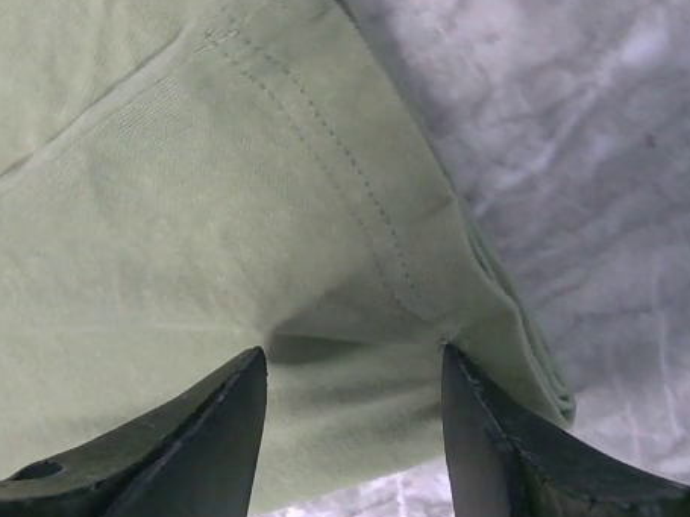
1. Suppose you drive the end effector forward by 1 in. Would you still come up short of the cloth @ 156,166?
Yes.
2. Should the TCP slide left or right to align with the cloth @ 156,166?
Should be left.
